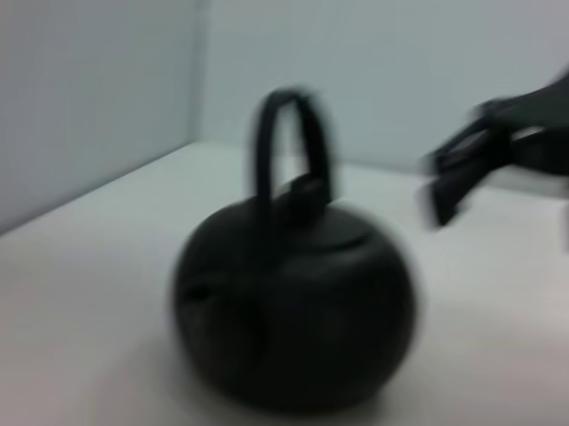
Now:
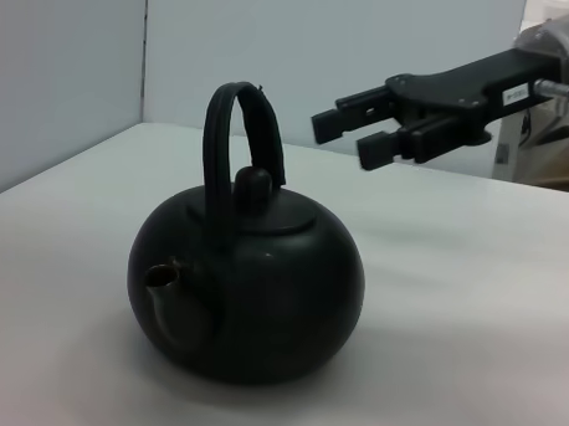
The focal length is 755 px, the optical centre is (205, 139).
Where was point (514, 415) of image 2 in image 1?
out of view
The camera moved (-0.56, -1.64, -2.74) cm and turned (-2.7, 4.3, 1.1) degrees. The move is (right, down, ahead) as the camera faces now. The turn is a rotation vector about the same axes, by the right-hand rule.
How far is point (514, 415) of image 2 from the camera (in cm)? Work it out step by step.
In image 1: out of view, so can't triangulate
Depth by eye ≈ 39.9 cm
